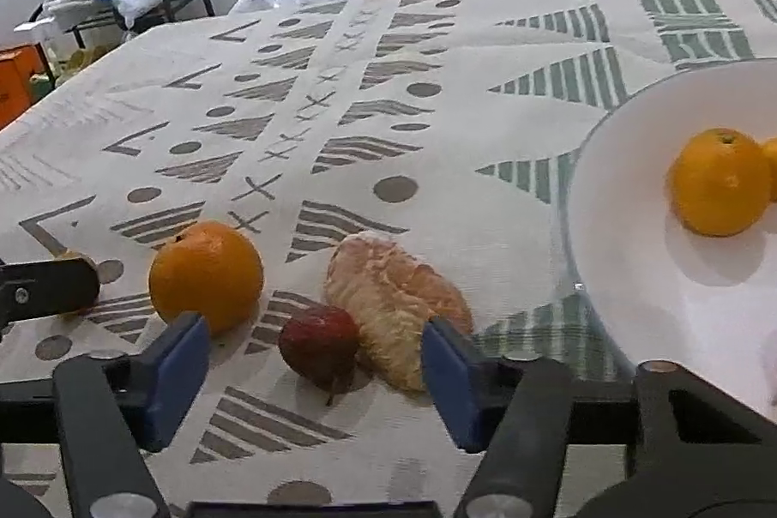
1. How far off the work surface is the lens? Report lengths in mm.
160
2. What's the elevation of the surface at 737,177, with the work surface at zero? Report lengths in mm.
30
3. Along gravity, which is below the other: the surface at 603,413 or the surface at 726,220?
surface at 726,220
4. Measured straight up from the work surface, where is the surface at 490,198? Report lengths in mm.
0
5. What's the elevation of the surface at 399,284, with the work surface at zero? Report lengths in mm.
15
